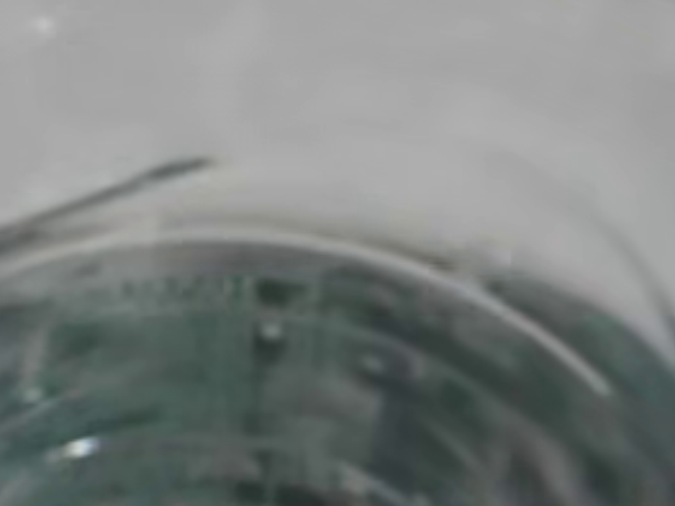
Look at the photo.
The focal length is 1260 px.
The range from the camera to the point at (286,24) is 40.2 centimeters.
Seen from the camera, the point at (375,60) lies at a depth of 39.2 centimeters.
The depth of the point at (170,96) is 35.4 centimeters.
The point at (80,73) has a depth from the camera of 35.9 centimeters.
The point at (206,44) has a depth from the camera of 38.4 centimeters.
